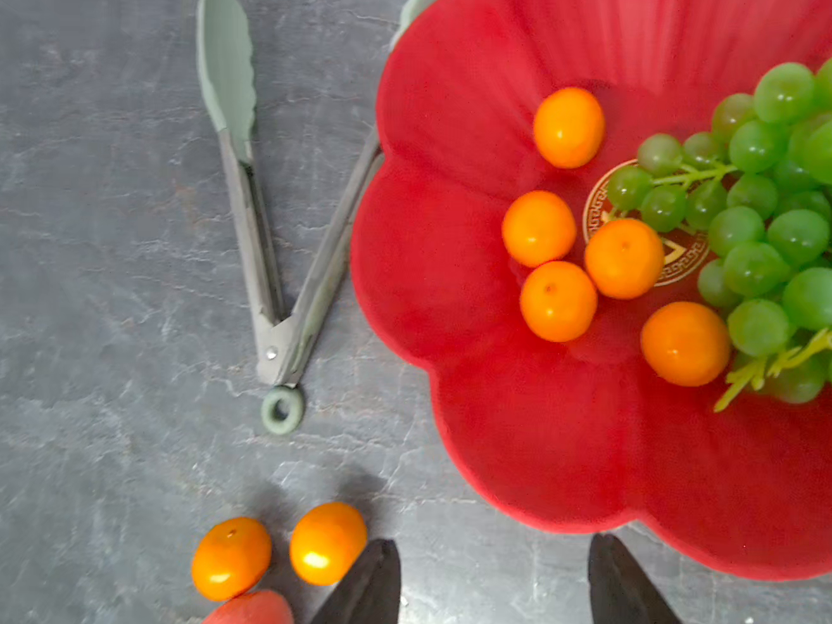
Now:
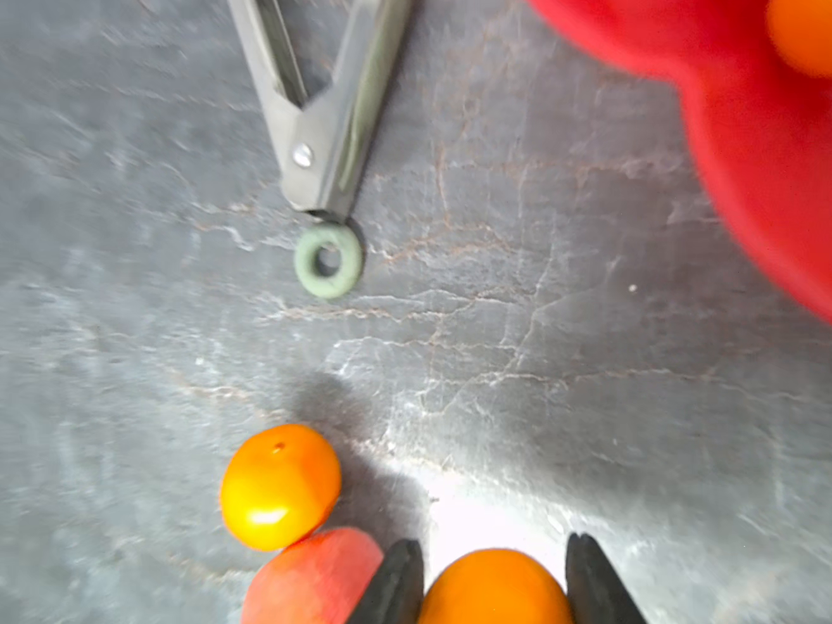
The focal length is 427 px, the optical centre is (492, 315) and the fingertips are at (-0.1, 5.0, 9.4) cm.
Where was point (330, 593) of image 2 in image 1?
out of view
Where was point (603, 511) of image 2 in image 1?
[431, 593]
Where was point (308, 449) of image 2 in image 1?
[251, 535]
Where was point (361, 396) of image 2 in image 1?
[292, 500]
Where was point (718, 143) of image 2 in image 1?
[446, 403]
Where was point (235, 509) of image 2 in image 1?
[201, 570]
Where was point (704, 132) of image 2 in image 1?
[438, 398]
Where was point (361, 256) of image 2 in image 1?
[302, 409]
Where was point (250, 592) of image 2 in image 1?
out of view
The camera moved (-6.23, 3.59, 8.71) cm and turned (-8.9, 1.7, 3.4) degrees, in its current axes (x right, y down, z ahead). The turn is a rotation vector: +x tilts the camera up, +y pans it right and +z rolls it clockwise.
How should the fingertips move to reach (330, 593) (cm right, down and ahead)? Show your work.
In image 1: out of view, so can't triangulate
Depth by eye ≈ 11.5 cm
Right of the camera ≈ -4.3 cm
Down from the camera ≈ 7.0 cm
Offset = (right, down, depth) − fingertips = (-4.3, 7.0, 11.5) − (-0.1, 5.0, 9.4) = (-4.2, 2.0, 2.1) cm
Between the fingers? no
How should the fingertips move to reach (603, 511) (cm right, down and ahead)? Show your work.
In image 1: (431, 593)
Lens distortion: small
With the camera's turn undone = (431, 593) rotated by (8.9, -1.7, -3.4) degrees = (437, 511)
Shift in x = 437 − 603 = -166 px
Pixels from centre = 437 − 492 = -55 px
Depth = (focal length × move right − pixels from centre × move ahead) ÷ shift = (427 × (-6.23) − (-55) × 8.71) ÷ (-166) = (-2660.21 − (-479.05)) ÷ (-166) = -2181.16 ÷ (-166) = 13.1 cm
Right of the camera ≈ 3.4 cm
Down from the camera ≈ 5.6 cm
Offset = (right, down, depth) − fingertips = (3.4, 5.6, 13.1) − (-0.1, 5.0, 9.4) = (3.5, 0.6, 3.7) cm
Between the fingers? no
